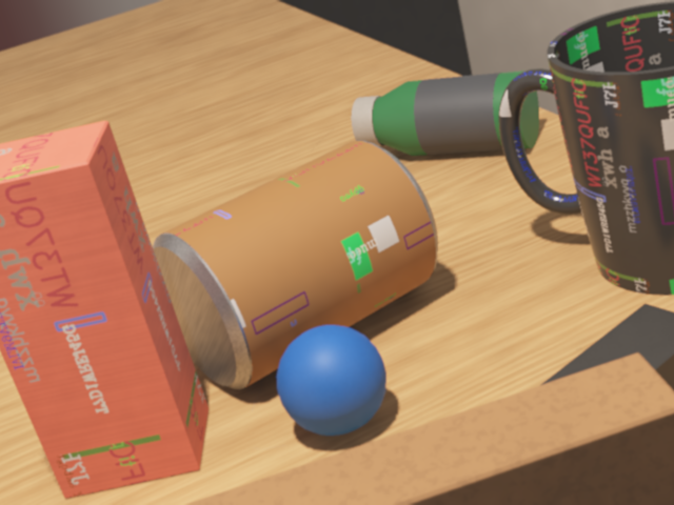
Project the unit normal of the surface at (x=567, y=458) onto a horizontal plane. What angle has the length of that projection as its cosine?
0 degrees.

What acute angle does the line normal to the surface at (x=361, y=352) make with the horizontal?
40 degrees.

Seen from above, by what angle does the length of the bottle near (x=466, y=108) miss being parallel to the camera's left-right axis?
21 degrees.

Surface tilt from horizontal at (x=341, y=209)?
45 degrees.

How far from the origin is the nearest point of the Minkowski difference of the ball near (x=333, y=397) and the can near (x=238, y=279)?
14 millimeters.

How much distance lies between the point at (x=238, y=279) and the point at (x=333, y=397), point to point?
67 millimeters.

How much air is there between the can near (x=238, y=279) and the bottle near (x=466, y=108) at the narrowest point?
110 millimeters.

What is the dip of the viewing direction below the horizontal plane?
26 degrees.

